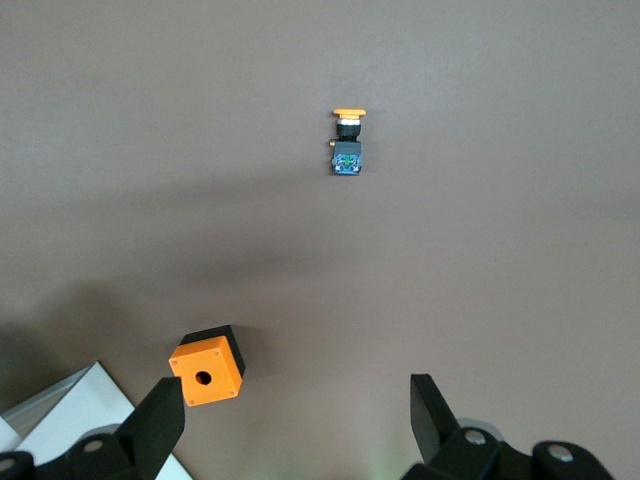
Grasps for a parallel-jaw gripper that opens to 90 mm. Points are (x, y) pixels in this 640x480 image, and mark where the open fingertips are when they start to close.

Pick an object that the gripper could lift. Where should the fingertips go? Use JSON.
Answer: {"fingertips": [[323, 141], [368, 143]]}

